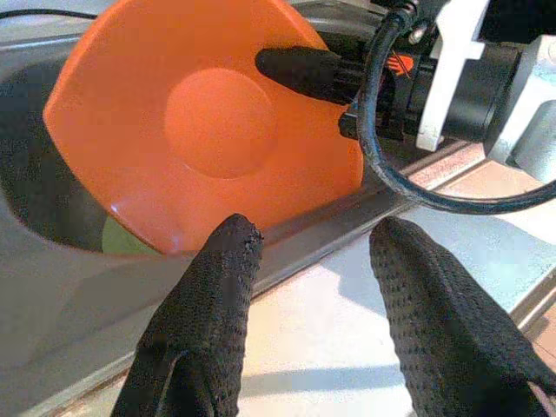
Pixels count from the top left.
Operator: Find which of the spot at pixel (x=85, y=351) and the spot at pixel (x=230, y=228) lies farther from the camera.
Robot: the spot at pixel (x=85, y=351)
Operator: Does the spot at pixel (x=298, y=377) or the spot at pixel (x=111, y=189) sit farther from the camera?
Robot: the spot at pixel (x=111, y=189)
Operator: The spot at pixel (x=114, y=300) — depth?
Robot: 15.6 centimeters
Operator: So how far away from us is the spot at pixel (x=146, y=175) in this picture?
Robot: 28.5 centimeters
